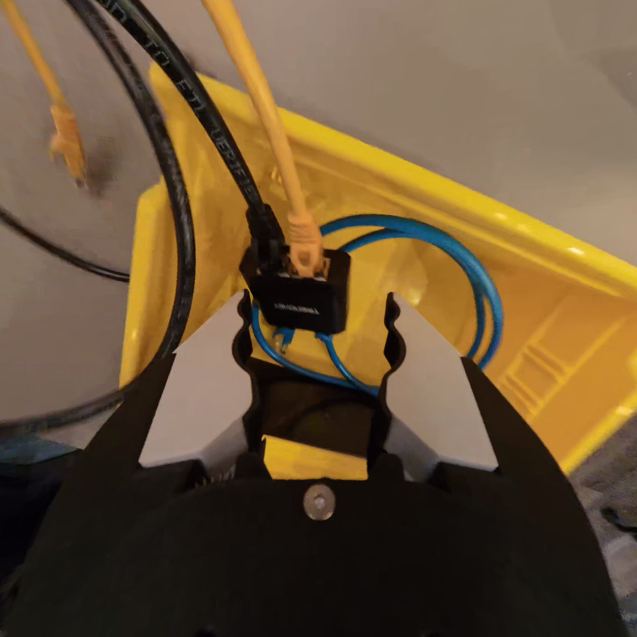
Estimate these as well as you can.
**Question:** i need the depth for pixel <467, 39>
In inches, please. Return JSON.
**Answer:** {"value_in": 5.7}

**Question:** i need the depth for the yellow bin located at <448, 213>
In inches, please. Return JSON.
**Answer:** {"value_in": 3.7}

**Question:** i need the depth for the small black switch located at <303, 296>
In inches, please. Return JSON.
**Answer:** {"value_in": 5.2}

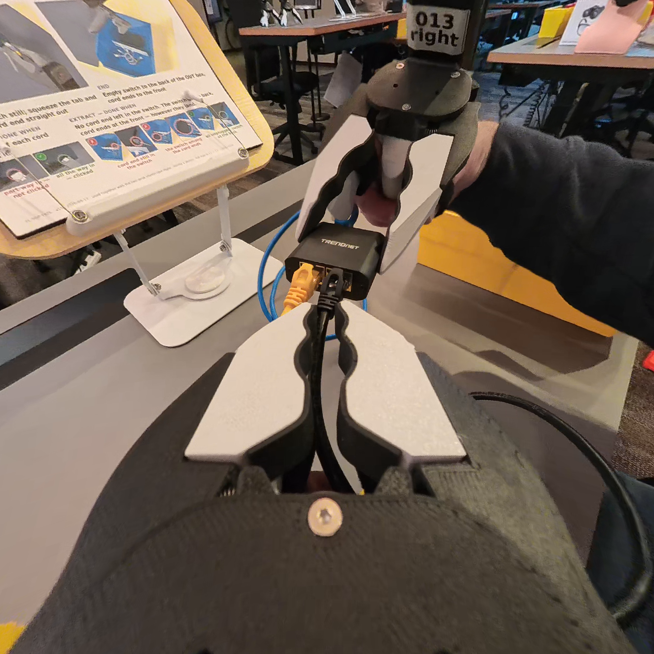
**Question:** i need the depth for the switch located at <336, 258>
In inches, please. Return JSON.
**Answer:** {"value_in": 6.4}

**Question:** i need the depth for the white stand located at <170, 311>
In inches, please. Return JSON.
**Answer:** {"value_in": 16.4}

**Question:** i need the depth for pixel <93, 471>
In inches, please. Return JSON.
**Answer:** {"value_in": 11.0}

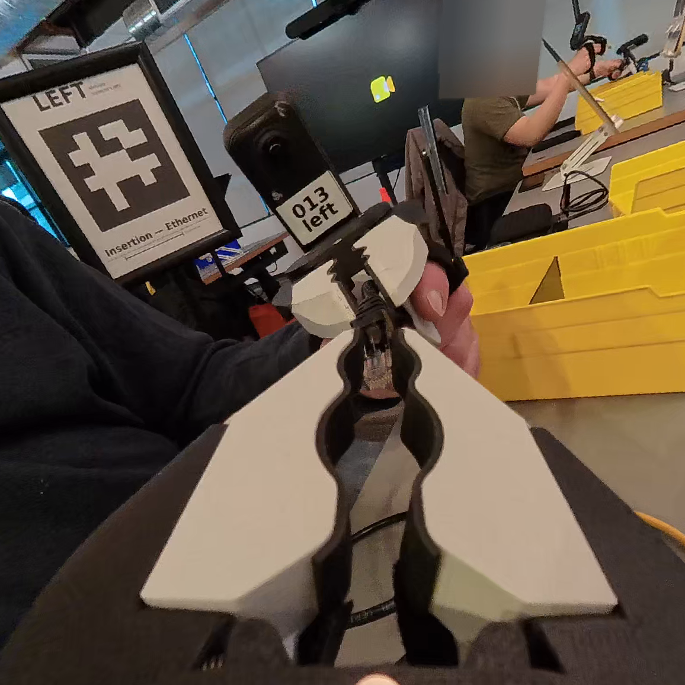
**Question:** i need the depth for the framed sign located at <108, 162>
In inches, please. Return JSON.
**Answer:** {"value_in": 31.0}

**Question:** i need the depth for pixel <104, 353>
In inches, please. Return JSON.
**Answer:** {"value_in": 17.6}

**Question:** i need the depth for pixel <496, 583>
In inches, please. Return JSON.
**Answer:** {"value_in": 2.4}

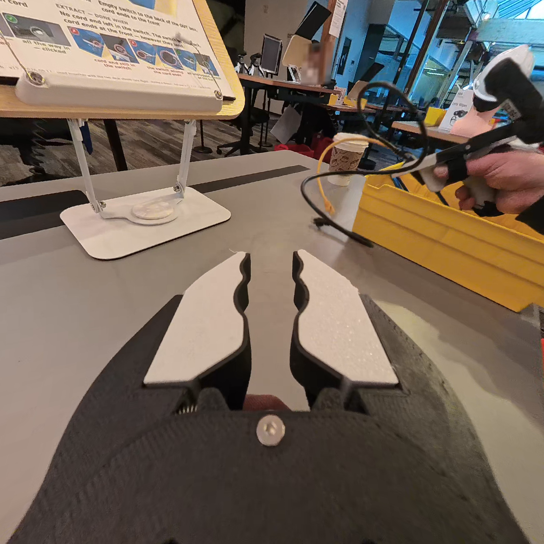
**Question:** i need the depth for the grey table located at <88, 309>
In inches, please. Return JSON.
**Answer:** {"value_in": 9.3}

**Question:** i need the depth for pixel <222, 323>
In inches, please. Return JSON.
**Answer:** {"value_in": 3.1}

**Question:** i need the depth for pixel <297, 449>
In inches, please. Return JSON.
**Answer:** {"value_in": 1.8}

